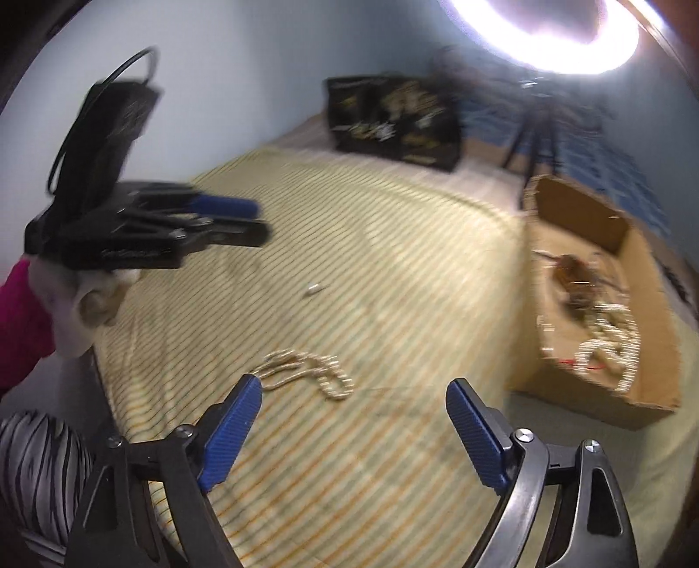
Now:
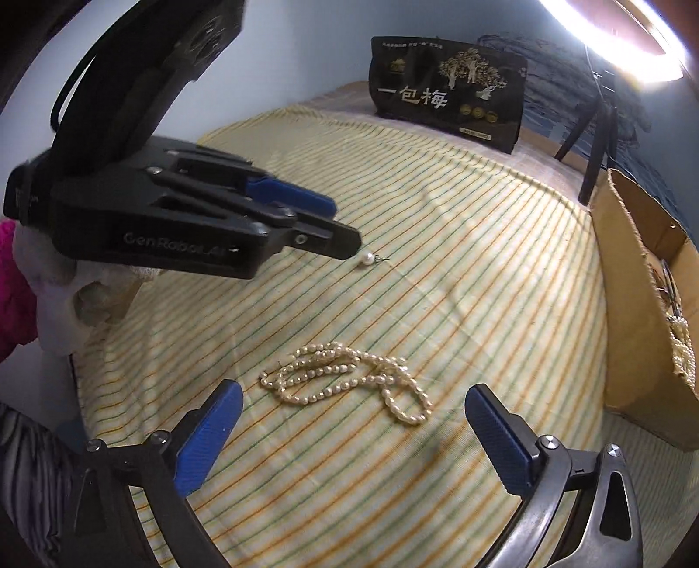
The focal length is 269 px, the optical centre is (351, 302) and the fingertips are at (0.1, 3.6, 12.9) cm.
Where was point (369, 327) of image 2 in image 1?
[312, 337]
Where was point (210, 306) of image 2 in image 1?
[208, 328]
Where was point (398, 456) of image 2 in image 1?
[331, 422]
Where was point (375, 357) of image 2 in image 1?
[315, 356]
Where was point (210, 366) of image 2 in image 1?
[211, 370]
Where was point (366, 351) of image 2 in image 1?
[309, 352]
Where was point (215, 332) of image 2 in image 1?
[213, 346]
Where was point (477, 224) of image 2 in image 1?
[402, 249]
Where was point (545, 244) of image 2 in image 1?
[465, 257]
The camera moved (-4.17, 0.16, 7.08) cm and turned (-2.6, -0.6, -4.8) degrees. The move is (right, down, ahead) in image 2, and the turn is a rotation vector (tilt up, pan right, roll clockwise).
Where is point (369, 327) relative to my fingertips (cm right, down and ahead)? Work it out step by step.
Same point in image 1: (312, 337)
Lens distortion: small
Corrected for the turn = (312, 337) rotated by (2.6, 0.6, 4.8) degrees = (313, 321)
Disparity in x = 313 - 369 = -56 px
Pixels from centre = 313 - 351 = -38 px
Depth = (focal length · move right - pixels from centre · move ahead) / disparity = (269 · (-4.17) - (-38) · 7.08) / (-56) = (-1121.73 - (-269.04)) / (-56) = -852.69 / (-56) = 15.2 cm
Right of the camera = (x - centre x) · depth / focal length = (369 - 351) · 15.2 / 269 = 1.0 cm
Down from the camera = (y - centre y) · depth / focal length = (327 - 302) · 15.2 / 269 = 1.4 cm
Offset = (right, down, depth) - fingertips = (1.0, 1.4, 15.2) - (0.1, 3.6, 12.9) = (0.9, -2.2, 2.3) cm
Would the fingertips close on that exact spot? no
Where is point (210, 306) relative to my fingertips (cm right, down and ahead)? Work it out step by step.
Same point in image 1: (208, 328)
Lens distortion: too large to triangulate
Estimated depth ≈ 17.0 cm
Right of the camera ≈ -9.9 cm
Down from the camera ≈ 0.2 cm
Offset = (right, down, depth) - fingertips = (-9.9, 0.2, 17.0) - (0.1, 3.6, 12.9) = (-10.0, -3.4, 4.1) cm
Would the fingertips close on that exact spot? no
